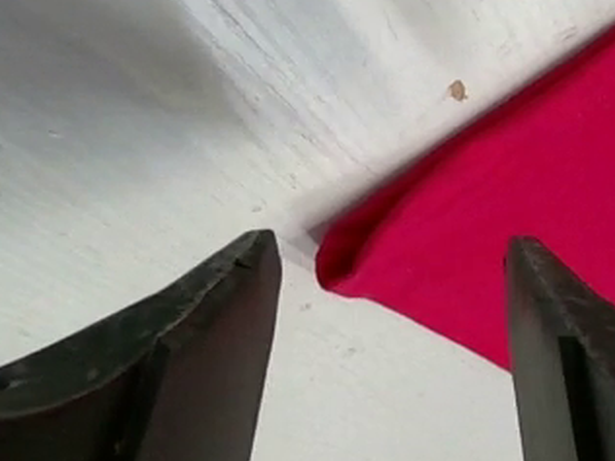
Operator: how far away is the surface at 292,174 from the camera in this shot
(in inches) Return JSON.
Robot: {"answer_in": 7.0}
Operator: how far away is the surface at 567,70 from the camera in this shot
(in inches) Return JSON.
Robot: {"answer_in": 6.9}
Operator: how far away is the surface at 226,306 from the camera in this shot
(in inches) Return JSON.
Robot: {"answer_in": 4.5}
Operator: how far away is the surface at 53,423 from the camera in this shot
(in inches) Return JSON.
Robot: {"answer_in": 2.6}
